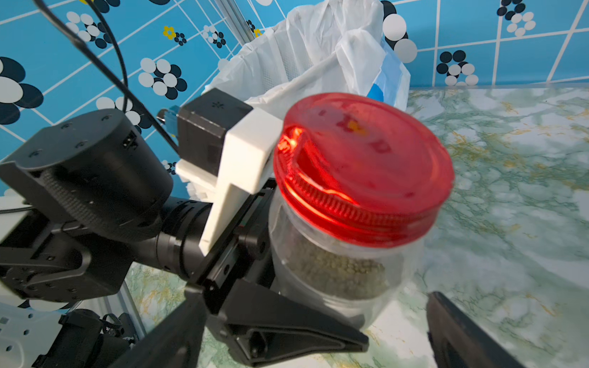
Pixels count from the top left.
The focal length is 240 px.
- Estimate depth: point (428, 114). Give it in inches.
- 19 inches
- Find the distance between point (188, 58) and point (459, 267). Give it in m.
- 0.80 meters
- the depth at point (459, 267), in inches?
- 12 inches
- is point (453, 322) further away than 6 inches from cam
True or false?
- False
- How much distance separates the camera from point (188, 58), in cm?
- 71 centimeters
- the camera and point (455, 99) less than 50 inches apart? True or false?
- True
